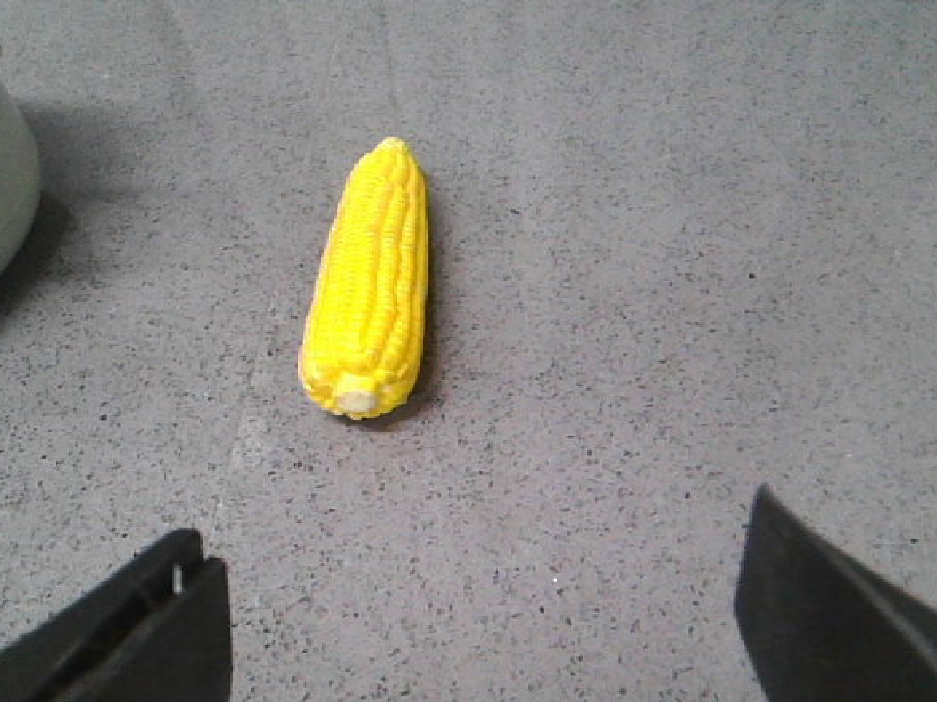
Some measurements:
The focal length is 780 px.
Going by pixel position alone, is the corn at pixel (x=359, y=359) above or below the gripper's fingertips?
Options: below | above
above
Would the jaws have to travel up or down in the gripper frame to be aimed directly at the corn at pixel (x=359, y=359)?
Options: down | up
down
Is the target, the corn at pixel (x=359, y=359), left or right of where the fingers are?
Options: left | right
left
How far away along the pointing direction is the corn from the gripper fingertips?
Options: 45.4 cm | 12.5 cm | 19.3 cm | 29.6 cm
19.3 cm
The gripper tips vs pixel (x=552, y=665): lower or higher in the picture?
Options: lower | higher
higher
